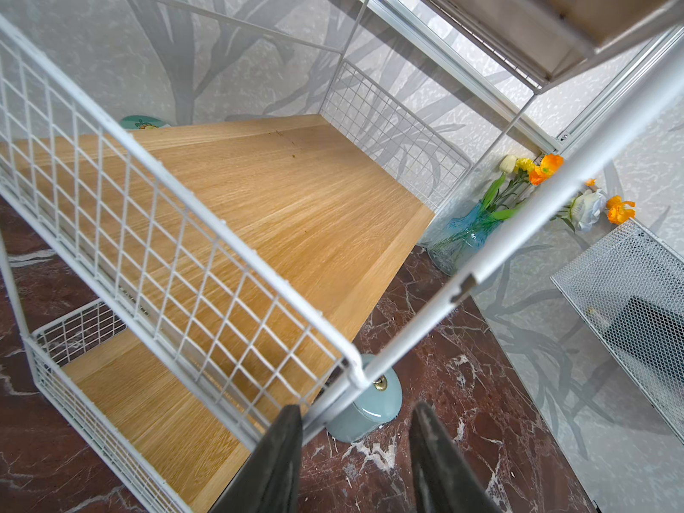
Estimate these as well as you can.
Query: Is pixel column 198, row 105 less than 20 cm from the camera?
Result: no
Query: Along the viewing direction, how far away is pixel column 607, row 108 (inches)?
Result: Maybe 25.3 in.
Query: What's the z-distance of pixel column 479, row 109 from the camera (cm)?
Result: Depth: 62.0 cm.
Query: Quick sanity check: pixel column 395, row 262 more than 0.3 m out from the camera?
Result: no
